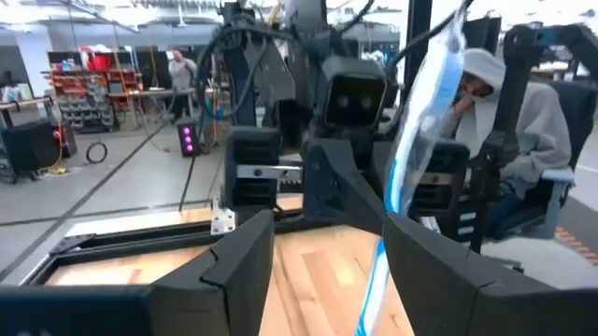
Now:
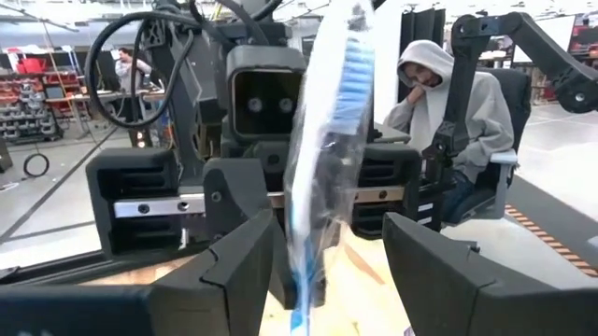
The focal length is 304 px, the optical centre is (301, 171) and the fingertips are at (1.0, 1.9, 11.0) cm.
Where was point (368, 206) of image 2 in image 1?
[423, 189]
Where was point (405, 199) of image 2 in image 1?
[452, 185]
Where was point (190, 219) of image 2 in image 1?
[283, 187]
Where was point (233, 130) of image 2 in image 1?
[323, 119]
